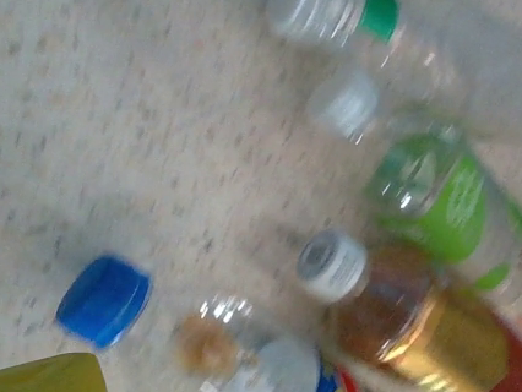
> If this photo were flipped top to bottom, which half would the blue cap at pixel (105, 298) appear in, right or left?
left
> If pixels are streamed from the bottom row upward, does the blue cap at pixel (105, 298) arrive before the blue-capped bottle at pixel (245, 390)?
no
> In image pixel coordinates, with x growing rightward, does the blue cap at pixel (105, 298) have a smaller x value than the blue-capped bottle at pixel (245, 390)?
yes
